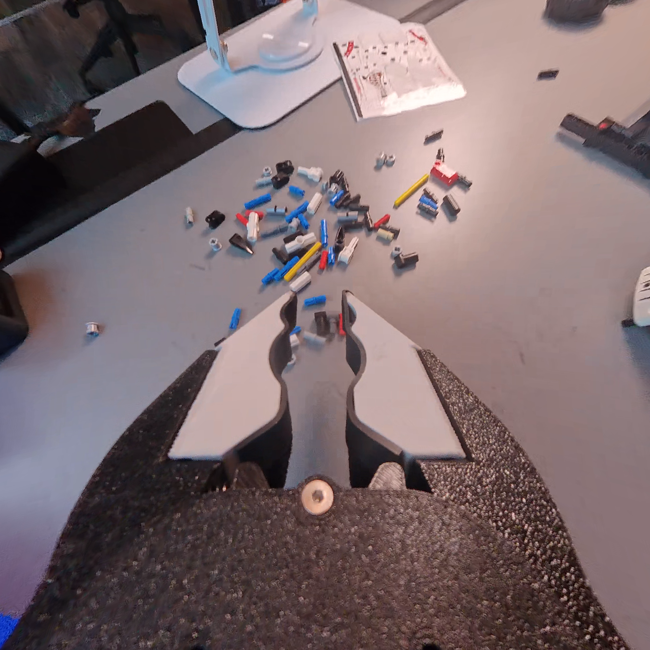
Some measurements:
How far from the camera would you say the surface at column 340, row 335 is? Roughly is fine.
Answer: Roughly 18 centimetres
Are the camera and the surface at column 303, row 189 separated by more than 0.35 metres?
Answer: No
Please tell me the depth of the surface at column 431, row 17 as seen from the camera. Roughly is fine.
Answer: Roughly 31 centimetres
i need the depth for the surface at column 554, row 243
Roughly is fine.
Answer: Roughly 19 centimetres
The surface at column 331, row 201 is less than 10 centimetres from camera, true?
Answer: No
